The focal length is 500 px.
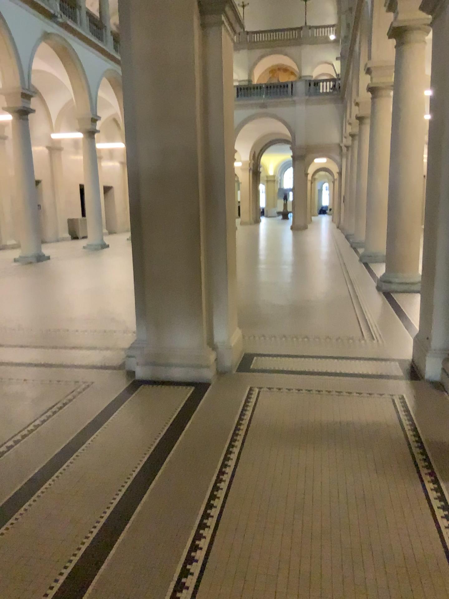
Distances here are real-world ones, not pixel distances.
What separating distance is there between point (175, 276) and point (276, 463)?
1.94 m

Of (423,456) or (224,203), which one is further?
(224,203)

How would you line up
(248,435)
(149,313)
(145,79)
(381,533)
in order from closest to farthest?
(381,533), (248,435), (145,79), (149,313)

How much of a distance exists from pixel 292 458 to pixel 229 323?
1.86m

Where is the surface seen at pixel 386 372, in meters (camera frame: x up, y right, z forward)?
(-0.69, 1.42, 4.38)

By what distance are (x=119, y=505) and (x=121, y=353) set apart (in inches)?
95.6

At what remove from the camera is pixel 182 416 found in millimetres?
3633

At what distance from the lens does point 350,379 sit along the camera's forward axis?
168 inches

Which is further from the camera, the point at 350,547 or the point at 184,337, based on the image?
the point at 184,337

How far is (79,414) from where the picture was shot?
3688mm

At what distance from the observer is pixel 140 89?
409 cm

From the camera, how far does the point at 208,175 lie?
4.27m

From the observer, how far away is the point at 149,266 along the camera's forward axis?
4.34 meters

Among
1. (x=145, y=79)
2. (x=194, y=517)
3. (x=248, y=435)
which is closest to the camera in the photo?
(x=194, y=517)

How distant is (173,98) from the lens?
13.4 ft

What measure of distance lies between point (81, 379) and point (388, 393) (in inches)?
102

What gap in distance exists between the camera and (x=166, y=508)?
2.54m

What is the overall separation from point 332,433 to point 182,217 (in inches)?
83.0

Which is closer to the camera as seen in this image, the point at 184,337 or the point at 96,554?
the point at 96,554

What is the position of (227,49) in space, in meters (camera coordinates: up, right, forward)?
(2.15, 0.03, 4.40)

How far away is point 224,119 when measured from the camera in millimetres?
4469

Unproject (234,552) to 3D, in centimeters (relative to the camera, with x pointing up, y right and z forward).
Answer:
(-114, 5, 219)

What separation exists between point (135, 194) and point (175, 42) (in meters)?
1.26
